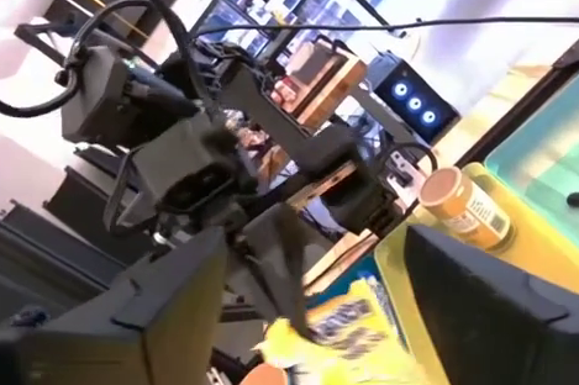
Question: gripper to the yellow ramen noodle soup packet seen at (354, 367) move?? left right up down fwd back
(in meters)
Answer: right by 0.02 meters / down by 0.10 meters / forward by 0.06 meters

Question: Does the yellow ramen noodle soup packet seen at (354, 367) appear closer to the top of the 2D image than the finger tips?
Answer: no

